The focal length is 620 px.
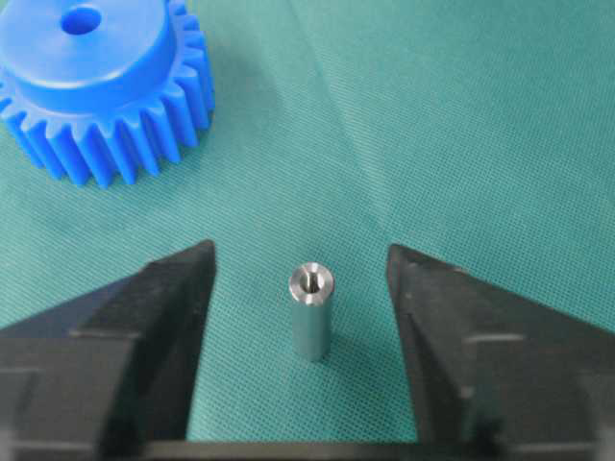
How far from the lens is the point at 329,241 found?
0.719ft

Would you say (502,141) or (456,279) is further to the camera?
(502,141)

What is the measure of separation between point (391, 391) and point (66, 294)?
0.11 metres

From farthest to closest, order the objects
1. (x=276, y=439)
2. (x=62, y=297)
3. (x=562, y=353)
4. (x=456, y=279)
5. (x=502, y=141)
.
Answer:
(x=502, y=141)
(x=62, y=297)
(x=276, y=439)
(x=456, y=279)
(x=562, y=353)

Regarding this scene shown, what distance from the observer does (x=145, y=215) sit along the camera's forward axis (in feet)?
0.74

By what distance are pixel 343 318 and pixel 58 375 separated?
0.13m

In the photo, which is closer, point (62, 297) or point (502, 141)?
point (62, 297)

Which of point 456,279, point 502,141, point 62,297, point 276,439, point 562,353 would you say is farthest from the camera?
point 502,141

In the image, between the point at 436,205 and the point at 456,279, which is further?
the point at 436,205

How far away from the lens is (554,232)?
0.718 feet

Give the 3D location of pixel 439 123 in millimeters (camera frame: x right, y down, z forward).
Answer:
(53, -45, 243)

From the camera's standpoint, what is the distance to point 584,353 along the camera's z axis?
3.59 inches

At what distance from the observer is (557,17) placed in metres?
0.27

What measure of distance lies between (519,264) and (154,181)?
13.4 cm

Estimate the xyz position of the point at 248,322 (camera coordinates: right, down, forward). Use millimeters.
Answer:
(-18, 27, 205)

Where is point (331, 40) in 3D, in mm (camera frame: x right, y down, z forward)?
(12, -85, 265)

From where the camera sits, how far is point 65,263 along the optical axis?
21.7 cm

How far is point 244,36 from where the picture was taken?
267mm

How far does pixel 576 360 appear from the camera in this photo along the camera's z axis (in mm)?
89

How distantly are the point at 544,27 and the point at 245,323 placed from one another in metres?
0.18

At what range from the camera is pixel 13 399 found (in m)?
0.08

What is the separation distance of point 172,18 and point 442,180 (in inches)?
4.55

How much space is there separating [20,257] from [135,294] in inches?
4.96
